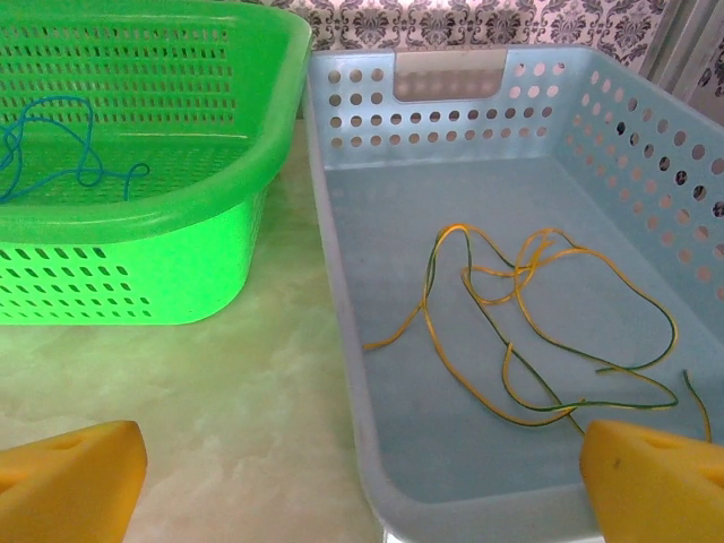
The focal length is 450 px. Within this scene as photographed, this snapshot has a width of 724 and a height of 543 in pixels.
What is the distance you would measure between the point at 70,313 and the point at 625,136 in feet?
1.068

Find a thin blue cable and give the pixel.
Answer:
(51, 148)

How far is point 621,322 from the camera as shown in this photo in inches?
9.15

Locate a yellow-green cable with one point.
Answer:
(532, 318)

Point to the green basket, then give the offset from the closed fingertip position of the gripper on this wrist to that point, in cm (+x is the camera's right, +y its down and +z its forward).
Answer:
(171,216), offset (-6.4, -5.5, 5.3)

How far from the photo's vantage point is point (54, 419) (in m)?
0.194

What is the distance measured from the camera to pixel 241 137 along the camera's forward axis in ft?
1.181

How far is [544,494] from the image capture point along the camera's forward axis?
9.7 centimetres

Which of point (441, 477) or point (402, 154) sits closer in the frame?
point (441, 477)

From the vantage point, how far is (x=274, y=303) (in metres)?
0.245

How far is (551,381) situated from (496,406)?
0.032m

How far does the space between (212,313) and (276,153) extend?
3.89 inches

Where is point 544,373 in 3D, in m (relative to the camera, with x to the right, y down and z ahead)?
(0.086, 0.046, 0.209)

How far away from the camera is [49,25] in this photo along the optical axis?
12.63 inches

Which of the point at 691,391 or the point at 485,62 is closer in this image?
the point at 691,391

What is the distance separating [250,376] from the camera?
0.694 ft

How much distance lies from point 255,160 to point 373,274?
11.2cm

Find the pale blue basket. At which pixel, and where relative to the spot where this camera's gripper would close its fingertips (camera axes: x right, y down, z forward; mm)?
[341, 284], offset (-7, -33, 44)

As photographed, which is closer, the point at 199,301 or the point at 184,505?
the point at 184,505

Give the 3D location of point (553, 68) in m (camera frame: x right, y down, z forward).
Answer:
(0.129, -0.140, 0.297)

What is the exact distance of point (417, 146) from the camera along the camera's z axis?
0.318 m
